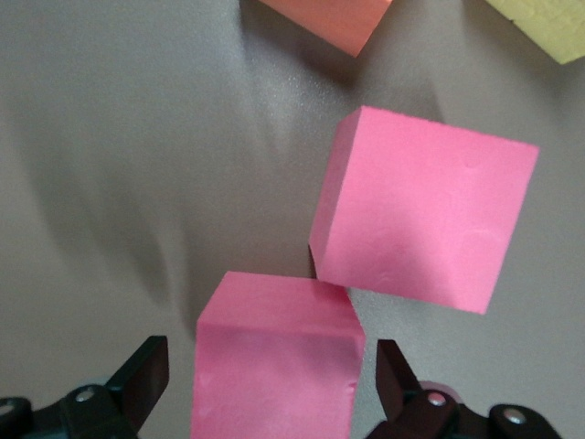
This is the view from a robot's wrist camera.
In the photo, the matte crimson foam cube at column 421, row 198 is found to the right of the gripper.
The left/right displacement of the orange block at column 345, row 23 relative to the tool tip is 1.2in to the right.
